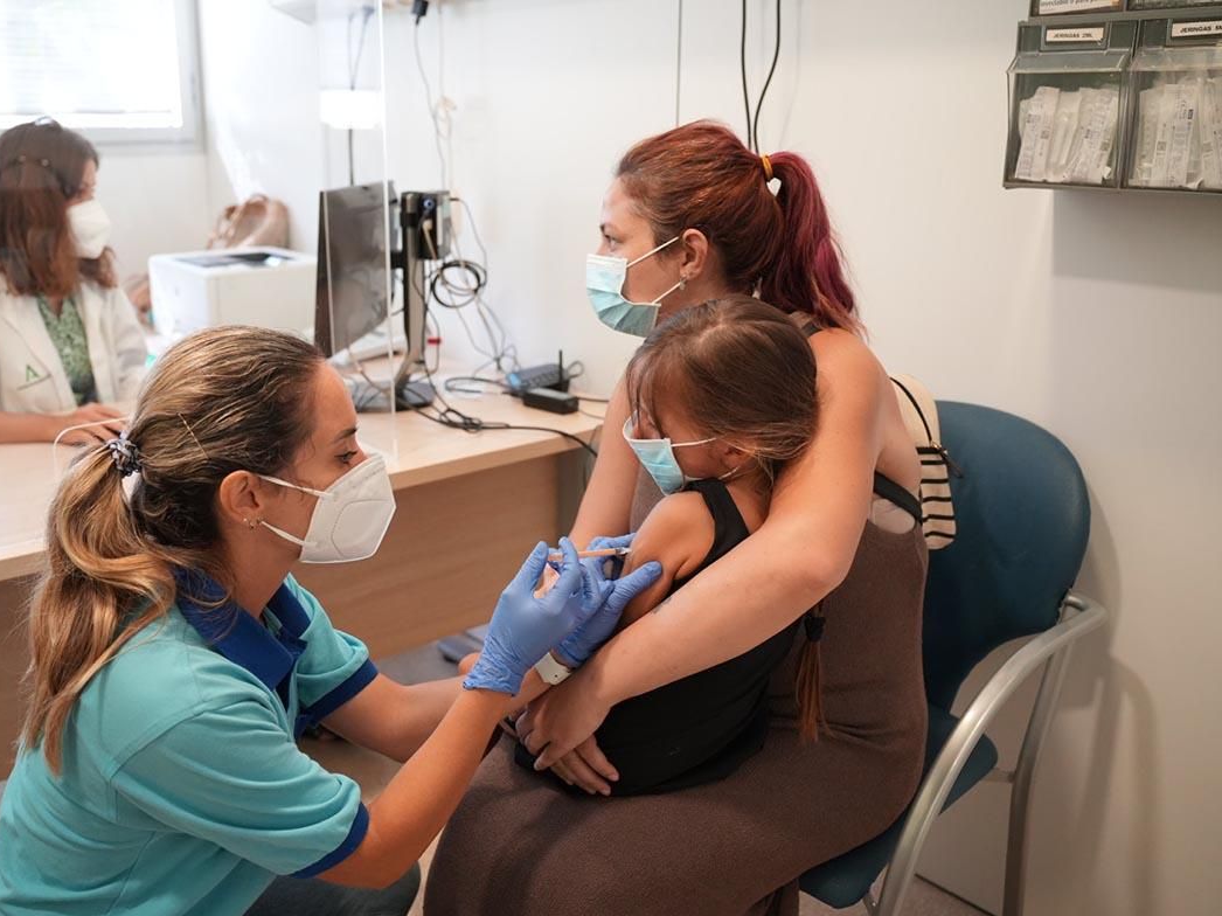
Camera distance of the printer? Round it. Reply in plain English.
Along the camera's viewing axis, the printer is 240 centimetres out.
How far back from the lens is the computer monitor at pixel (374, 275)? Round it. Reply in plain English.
Looking through the camera, the computer monitor at pixel (374, 275) is about 241 centimetres away.
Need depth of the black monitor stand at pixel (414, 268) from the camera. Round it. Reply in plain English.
From where the picture was taken, the black monitor stand at pixel (414, 268) is about 246 centimetres away.
